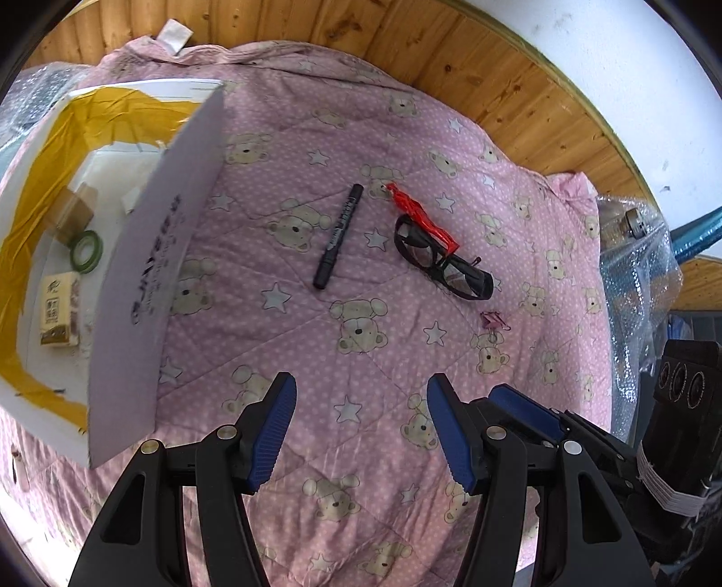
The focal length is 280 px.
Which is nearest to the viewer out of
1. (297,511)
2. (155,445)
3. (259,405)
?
(155,445)

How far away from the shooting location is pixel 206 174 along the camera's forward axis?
0.221 m

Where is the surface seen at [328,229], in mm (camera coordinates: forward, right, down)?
(293, -35, -83)

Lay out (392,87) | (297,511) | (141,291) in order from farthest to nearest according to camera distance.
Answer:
(392,87) > (297,511) > (141,291)

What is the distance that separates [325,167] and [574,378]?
1.746ft

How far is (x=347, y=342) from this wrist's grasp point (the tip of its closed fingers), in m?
0.143

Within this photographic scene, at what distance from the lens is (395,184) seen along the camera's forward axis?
0.336 meters

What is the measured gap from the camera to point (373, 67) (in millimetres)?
317

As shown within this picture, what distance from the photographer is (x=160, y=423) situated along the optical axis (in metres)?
0.195

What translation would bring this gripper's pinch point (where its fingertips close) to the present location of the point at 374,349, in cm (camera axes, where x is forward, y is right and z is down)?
(14.9, 1.4, 1.0)

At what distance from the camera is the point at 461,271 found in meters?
0.314

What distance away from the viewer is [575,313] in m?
0.411

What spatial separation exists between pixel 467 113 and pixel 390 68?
6.14 inches

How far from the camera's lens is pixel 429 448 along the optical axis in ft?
0.895

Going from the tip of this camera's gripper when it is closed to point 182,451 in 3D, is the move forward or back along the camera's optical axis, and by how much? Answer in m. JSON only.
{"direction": "back", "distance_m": 0.065}

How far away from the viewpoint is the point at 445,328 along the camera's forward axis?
312 mm

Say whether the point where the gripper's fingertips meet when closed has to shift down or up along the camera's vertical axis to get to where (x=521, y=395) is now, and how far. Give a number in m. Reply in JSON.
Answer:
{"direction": "down", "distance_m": 0.024}

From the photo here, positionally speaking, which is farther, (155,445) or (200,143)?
(200,143)

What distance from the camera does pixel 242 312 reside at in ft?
0.805

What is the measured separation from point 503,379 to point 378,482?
207 millimetres

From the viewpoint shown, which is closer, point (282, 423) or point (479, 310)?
point (282, 423)

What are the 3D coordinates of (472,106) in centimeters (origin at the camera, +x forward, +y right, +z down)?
(36.1, 19.3, -34.4)

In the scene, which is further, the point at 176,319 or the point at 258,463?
the point at 176,319

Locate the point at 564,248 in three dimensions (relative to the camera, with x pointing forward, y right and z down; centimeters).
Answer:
(43.6, 40.6, -11.4)

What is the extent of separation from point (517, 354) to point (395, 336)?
0.196m

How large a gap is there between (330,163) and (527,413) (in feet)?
1.083

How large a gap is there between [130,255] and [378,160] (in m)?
0.311
